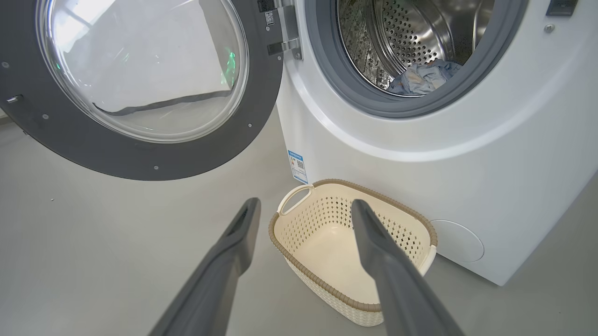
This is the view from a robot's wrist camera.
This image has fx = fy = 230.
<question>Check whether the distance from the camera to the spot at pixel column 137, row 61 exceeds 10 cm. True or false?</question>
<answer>True.</answer>
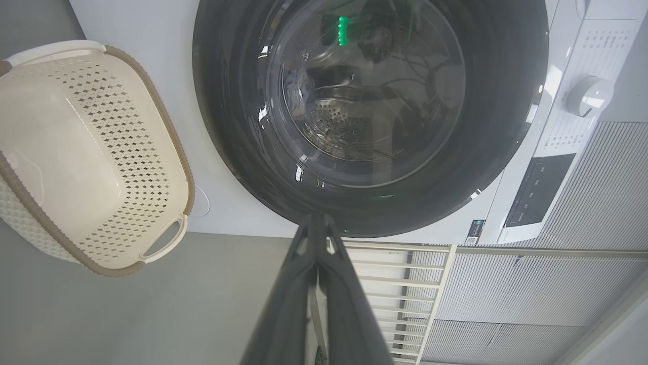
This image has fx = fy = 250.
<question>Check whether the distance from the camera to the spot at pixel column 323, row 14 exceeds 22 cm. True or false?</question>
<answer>True.</answer>
